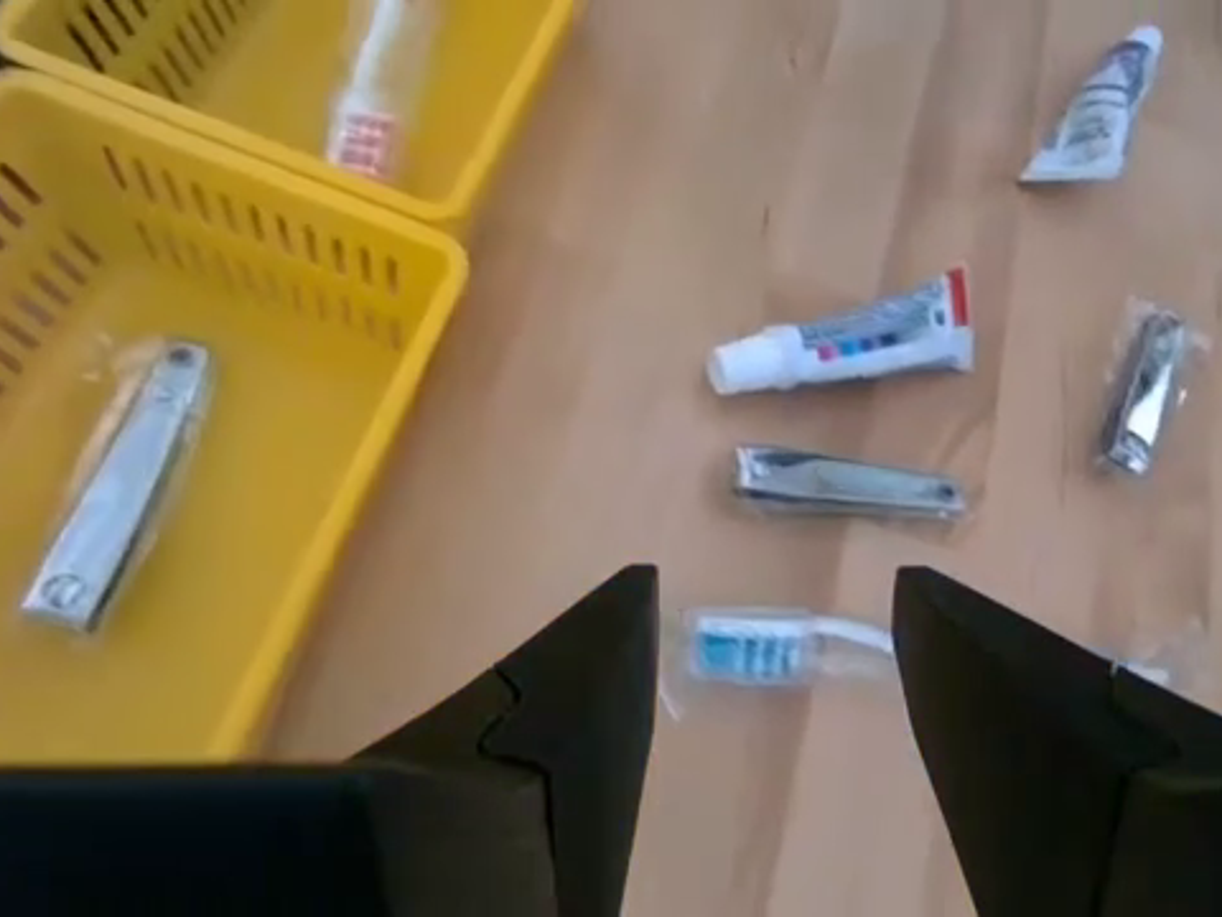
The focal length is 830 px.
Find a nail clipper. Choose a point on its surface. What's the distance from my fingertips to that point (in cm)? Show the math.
Where the fingertips would meet: at (783, 611), depth ≈ 11.0 cm
Nail clipper: at (115, 485), depth ≈ 20.4 cm
Ahead = object depth - fingertip depth = 20.4 - 11.0 = 9.4 cm
Right of the fingertips ≈ -15.8 cm
Down from the fingertips ≈ -1.4 cm
Total distance = √(ahead² + right² + down²) = √(9.4² + (-15.8)² + (-1.4)²) = 18.4 cm
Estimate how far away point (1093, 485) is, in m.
0.294
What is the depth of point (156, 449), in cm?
21.1
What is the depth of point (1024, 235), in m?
0.322
